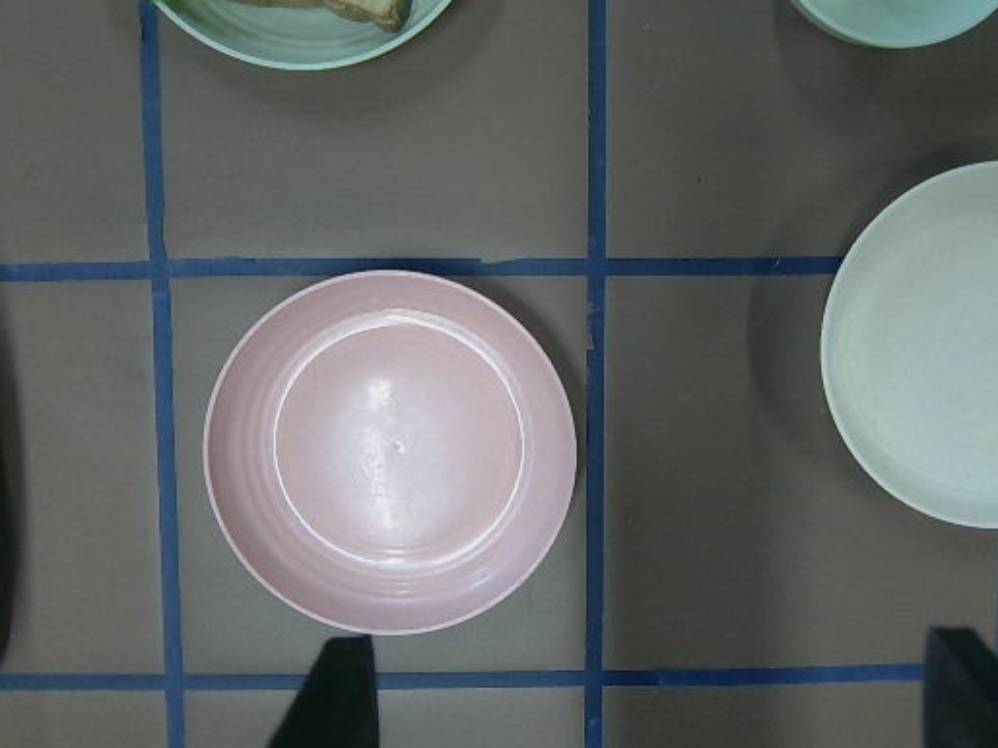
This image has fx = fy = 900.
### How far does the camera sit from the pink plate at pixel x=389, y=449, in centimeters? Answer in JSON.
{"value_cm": 50.9}

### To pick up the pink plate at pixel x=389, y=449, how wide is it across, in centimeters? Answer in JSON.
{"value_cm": 20.4}

